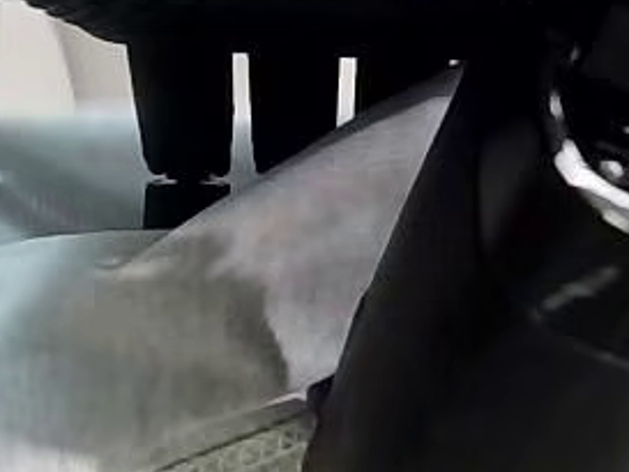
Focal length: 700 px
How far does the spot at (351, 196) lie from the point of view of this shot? That's 9.7 cm.
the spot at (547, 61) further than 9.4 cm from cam nope
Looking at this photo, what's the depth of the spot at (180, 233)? It's about 11.0 cm away.
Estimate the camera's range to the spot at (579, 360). 7.4 cm, roughly.
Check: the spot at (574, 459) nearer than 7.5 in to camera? yep
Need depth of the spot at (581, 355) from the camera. 7.3 cm, roughly.
